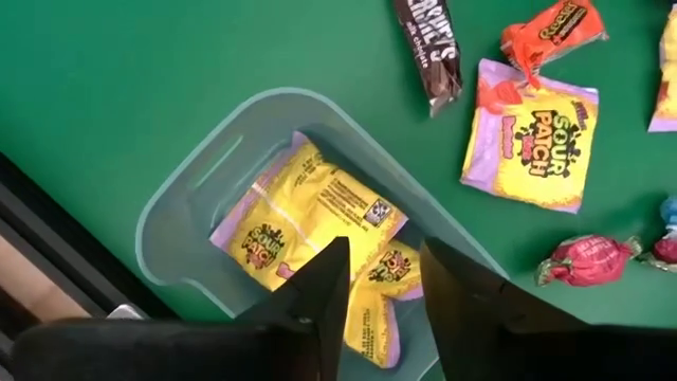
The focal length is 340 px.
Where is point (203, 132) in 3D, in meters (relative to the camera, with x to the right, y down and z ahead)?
(-0.079, -0.035, 0.195)

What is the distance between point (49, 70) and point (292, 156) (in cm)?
14.0

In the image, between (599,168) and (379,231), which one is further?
(599,168)

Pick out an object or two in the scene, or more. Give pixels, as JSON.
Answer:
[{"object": "clear bin", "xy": [202, 170]}]

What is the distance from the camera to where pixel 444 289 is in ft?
0.266

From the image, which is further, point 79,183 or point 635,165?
point 635,165

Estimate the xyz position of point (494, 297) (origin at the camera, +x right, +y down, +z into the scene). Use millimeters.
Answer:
(29, 20, 65)

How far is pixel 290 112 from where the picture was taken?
0.544ft

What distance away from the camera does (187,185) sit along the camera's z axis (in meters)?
0.158

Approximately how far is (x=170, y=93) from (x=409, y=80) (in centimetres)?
13.8

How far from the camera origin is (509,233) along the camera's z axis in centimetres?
21.6

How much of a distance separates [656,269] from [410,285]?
177 millimetres

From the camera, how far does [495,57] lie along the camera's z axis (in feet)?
0.678

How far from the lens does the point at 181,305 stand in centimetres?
20.0

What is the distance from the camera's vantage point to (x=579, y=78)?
0.696 feet

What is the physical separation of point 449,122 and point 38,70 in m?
0.232

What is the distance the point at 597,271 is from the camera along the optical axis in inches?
7.82
